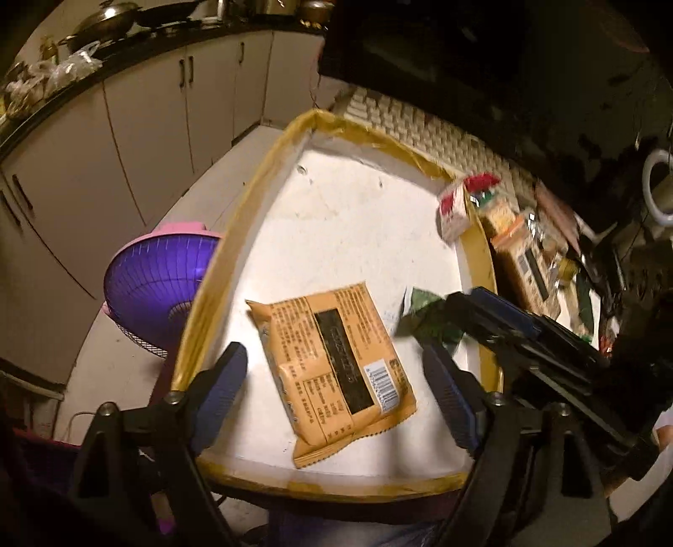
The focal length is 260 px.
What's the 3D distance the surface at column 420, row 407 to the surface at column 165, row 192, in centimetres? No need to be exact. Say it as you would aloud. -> One hundred seventeen centimetres
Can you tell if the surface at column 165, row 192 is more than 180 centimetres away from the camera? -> No
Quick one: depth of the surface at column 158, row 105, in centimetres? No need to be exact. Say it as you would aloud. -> Sixty centimetres
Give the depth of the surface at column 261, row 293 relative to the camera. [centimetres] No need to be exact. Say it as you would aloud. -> Sixteen centimetres
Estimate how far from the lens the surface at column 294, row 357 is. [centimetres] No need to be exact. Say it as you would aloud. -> Thirteen centimetres
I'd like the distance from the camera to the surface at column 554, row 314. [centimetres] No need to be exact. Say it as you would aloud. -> Twenty centimetres
